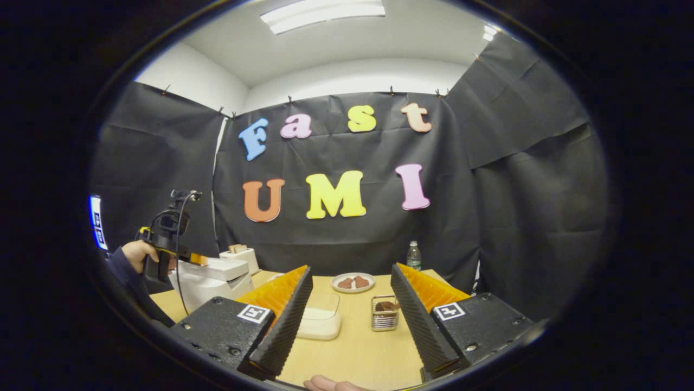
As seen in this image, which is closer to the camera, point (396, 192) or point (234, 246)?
point (234, 246)

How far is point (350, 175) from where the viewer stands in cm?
105.8

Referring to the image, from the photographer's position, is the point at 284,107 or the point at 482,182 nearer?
the point at 482,182

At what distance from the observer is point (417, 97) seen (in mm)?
1141

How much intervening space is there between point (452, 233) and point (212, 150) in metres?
1.816

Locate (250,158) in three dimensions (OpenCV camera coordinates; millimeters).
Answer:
(-689, -325, 1063)

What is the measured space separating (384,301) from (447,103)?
5.255ft

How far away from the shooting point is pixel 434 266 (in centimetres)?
88.9

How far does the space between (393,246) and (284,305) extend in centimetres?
93.6

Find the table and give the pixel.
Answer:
[352, 353]

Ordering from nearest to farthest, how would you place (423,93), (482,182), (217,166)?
(482,182) < (217,166) < (423,93)

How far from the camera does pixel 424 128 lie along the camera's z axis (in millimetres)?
1065

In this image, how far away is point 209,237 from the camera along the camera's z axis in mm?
872

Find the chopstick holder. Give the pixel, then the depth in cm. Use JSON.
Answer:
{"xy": [384, 315], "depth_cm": 33.9}

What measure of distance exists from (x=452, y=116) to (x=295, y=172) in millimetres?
1302

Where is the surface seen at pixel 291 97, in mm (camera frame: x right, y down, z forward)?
(-483, -980, 1190)

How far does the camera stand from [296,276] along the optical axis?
0.128m

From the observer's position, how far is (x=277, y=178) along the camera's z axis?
1.063 m

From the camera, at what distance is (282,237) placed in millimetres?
984
